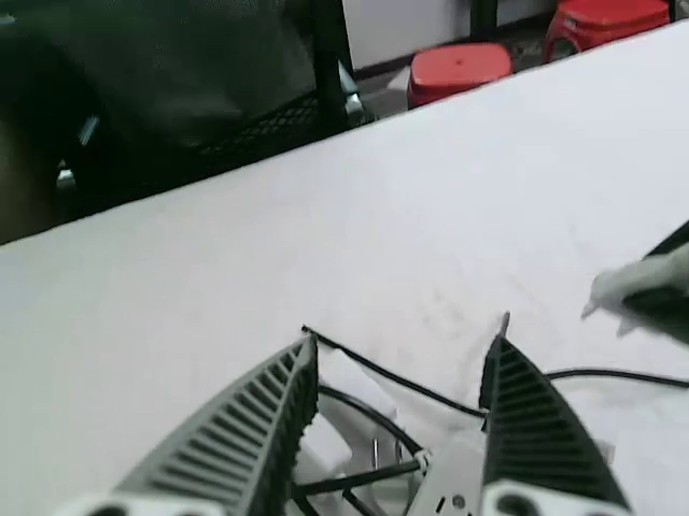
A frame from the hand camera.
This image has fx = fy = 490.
Estimate, in the real 3D scene, the distance from pixel (424, 70) to pixel (166, 381). Measure in centimeters. Digits only. 90.4
Estimate, in the real 3D scene, the distance from pixel (476, 274) to pixel (651, 388). Measure in centimeters. Digits only. 10.5
Estimate, in the real 3D scene, the distance from pixel (664, 466) to pixel (520, 321). Measure in centimeters. Digits only. 9.1
Tell which is farther away: pixel (476, 274) or pixel (664, 466). pixel (476, 274)
distance camera pixel (424, 70)
Measure in centimeters. Digits only. 101.4
